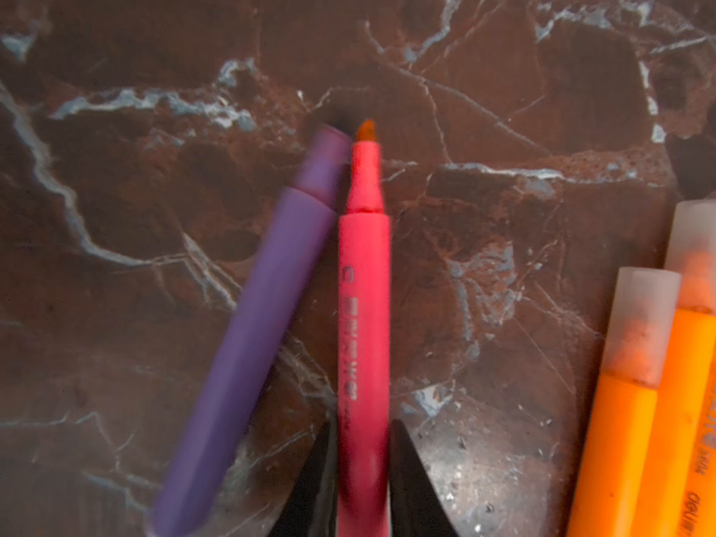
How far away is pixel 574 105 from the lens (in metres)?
0.102

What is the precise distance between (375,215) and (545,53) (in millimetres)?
83

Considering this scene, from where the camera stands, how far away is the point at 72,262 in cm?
8.9

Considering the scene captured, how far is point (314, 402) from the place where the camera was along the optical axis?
9.7 centimetres

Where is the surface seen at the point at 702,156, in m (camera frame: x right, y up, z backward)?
(0.127, 0.038, -0.108)

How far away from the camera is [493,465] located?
0.341ft

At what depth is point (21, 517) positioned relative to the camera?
0.295 ft

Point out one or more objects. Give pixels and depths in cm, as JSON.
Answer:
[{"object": "uncapped pinkish-red pen", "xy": [364, 326], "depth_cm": 8.2}, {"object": "purple pen", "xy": [251, 349], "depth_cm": 8.3}]

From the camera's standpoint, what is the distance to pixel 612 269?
0.347 feet

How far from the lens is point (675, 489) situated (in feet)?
0.314

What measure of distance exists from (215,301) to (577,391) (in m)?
0.127

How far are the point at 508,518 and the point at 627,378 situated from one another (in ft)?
0.199

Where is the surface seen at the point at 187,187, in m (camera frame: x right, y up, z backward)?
(-0.051, 0.023, -0.091)

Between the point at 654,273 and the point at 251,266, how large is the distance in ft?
0.419

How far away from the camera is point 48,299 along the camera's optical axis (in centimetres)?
8.8
